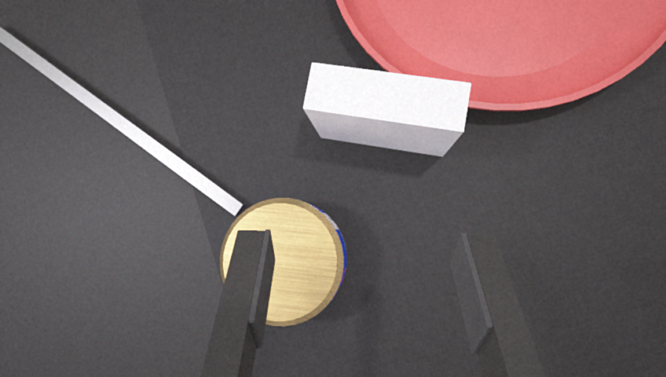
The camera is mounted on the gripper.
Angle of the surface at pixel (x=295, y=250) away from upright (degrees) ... 90
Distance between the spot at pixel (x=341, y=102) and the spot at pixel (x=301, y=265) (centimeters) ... 11
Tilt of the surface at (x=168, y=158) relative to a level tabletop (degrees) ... 0
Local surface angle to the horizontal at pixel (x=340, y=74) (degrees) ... 0
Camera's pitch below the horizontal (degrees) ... 81
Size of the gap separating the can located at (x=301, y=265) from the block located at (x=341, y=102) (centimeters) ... 5
